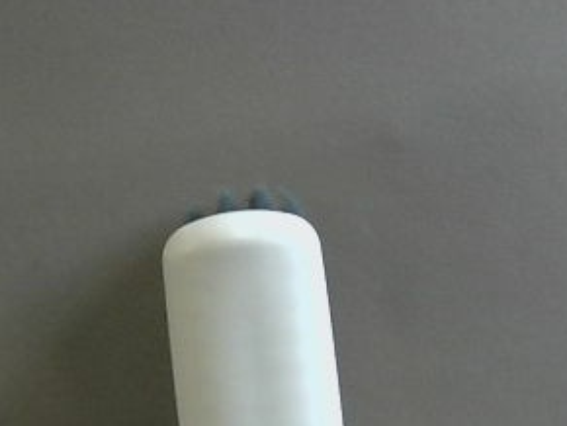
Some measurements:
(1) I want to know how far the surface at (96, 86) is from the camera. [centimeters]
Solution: 27.6 centimeters
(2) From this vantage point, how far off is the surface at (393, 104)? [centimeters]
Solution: 27.6 centimeters
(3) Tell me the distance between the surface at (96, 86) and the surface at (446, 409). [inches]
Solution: 5.7 inches
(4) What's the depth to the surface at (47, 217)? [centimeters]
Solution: 27.6 centimeters
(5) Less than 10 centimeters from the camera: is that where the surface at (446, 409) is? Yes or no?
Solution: no
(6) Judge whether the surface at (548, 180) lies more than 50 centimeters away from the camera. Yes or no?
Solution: no
